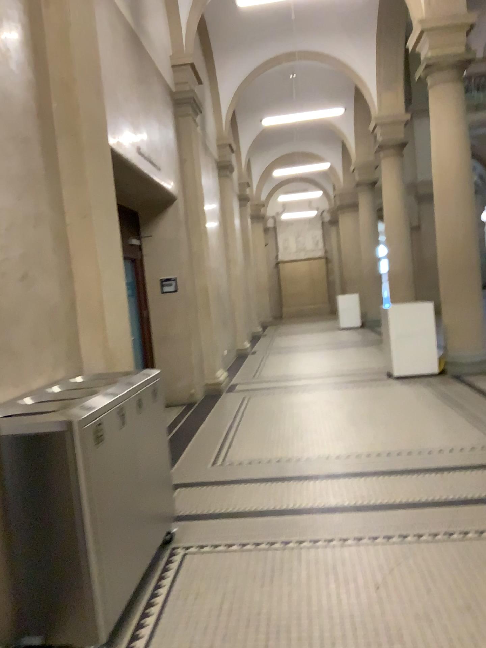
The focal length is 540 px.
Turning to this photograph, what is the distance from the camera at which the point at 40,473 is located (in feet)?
6.78

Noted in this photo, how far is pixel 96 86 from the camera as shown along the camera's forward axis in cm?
376

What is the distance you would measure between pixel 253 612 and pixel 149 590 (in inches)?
20.7

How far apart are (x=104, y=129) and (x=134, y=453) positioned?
2356 millimetres

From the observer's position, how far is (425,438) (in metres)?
4.57

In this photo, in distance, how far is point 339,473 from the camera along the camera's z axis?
160 inches

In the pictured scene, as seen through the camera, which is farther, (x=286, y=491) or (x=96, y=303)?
(x=286, y=491)

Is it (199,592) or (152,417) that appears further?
(152,417)

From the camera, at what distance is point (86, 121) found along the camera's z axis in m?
3.64

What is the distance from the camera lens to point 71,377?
328cm

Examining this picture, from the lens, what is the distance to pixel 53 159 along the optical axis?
341cm

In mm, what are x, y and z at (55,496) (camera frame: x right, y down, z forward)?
(-714, 660, 2061)

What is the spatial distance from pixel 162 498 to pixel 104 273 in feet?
4.84

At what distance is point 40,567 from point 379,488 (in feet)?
7.72

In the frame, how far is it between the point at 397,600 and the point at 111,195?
2950 millimetres

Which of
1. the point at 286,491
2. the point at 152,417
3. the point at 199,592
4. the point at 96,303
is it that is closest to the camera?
the point at 199,592

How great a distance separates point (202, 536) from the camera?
3.19 meters

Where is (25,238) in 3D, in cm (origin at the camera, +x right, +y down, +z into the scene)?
(-117, -45, 291)

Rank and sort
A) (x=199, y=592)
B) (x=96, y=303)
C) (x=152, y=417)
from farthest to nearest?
1. (x=96, y=303)
2. (x=152, y=417)
3. (x=199, y=592)

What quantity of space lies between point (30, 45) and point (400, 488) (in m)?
3.60

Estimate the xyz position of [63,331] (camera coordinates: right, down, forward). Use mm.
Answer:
(-1087, 57, 3268)

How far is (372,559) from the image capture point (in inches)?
109
